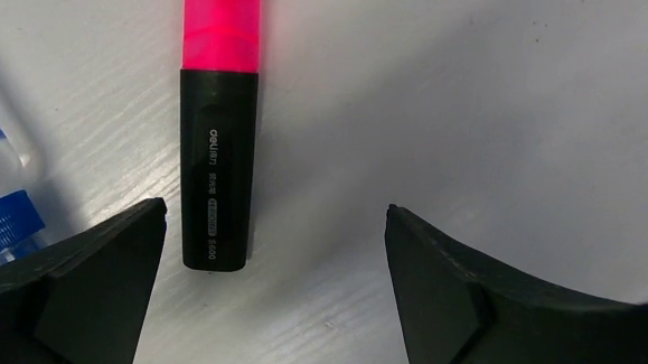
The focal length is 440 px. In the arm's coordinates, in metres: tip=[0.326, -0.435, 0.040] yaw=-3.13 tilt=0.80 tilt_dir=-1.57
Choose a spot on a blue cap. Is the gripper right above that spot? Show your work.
Blue cap: at (7, 221)
Where the gripper would land: (274, 203)
Error right in the picture ≈ -0.091 m
Error up in the picture ≈ -0.004 m
Picture right, in the arm's axes = (cos(yaw), sin(yaw)) = (cos(-3.13), sin(-3.13)) = (-1.000, -0.012)
Picture up, in the arm's axes = (-sin(yaw), cos(yaw)) = (0.012, -1.000)
Move = error right × picture right + error up × picture up = -0.091 × (-1.000, -0.012) + (-0.004) × (0.012, -1.000) = (0.091, 0.005) m
Goal = tip + move = (0.326, -0.435) + (0.091, 0.005) = (0.417, -0.430) m
Distance to move = √(0.091² + 0.005²) = 0.091 m
Lined up (within 0.02 m)? 0.091 ≥ 0.02, so no
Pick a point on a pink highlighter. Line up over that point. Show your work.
Pink highlighter: at (221, 28)
Where the gripper would land: (274, 203)
Error right in the picture ≈ -0.017 m
Error up in the picture ≈ 0.061 m
Picture right, in the arm's axes = (cos(yaw), sin(yaw)) = (cos(-3.13), sin(-3.13)) = (-1.000, -0.012)
Picture up, in the arm's axes = (-sin(yaw), cos(yaw)) = (0.012, -1.000)
Move = error right × picture right + error up × picture up = -0.017 × (-1.000, -0.012) + 0.061 × (0.012, -1.000) = (0.018, -0.061) m
Goal = tip + move = (0.326, -0.435) + (0.018, -0.061) = (0.344, -0.496) m
Distance to move = √(0.018² + (-0.061)²) = 0.064 m
Lined up already (within 0.02 m)? 0.064 ≥ 0.02, so no
